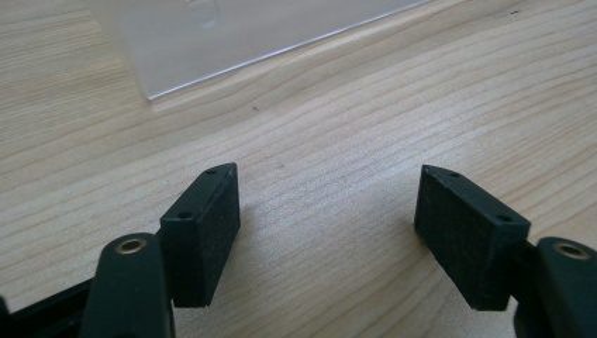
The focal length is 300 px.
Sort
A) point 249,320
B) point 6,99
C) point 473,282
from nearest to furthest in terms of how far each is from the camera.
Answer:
point 473,282, point 249,320, point 6,99

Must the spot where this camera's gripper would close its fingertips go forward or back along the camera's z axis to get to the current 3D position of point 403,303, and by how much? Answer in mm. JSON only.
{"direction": "back", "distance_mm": 18}

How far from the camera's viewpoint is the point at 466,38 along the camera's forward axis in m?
0.16

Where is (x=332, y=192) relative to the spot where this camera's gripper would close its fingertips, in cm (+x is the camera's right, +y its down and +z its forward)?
(0.3, 0.3, 0.1)

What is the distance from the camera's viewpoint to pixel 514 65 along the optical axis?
14.7 centimetres

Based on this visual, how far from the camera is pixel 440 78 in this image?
14.2 centimetres

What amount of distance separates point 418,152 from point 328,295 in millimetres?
66

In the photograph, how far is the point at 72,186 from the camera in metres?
0.11

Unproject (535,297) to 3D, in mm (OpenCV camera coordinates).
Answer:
(45, 24, 58)

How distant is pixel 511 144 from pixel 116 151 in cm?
16.2

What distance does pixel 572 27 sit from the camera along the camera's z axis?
0.16 metres

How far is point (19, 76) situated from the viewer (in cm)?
14.2

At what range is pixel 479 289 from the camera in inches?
2.61

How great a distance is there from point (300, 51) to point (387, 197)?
0.281 feet

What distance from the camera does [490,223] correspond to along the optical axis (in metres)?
0.06

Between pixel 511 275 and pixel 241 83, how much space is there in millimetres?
122

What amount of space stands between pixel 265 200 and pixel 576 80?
15.6cm

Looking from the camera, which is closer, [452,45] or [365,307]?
[365,307]

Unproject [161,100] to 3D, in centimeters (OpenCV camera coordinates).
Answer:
(-6.2, -3.1, 13.5)

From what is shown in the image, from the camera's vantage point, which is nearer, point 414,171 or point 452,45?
point 414,171

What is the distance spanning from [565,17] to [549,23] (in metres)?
0.01

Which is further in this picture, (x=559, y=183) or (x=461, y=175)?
(x=559, y=183)

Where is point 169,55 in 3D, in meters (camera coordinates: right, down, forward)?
(-0.054, -0.048, 0.126)

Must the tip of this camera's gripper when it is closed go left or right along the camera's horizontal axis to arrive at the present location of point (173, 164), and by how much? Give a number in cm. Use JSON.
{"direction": "left", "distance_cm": 5.9}

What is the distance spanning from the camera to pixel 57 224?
107 millimetres

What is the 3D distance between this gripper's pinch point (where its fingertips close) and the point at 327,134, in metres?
0.03

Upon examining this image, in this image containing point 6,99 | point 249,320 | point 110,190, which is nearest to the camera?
point 249,320
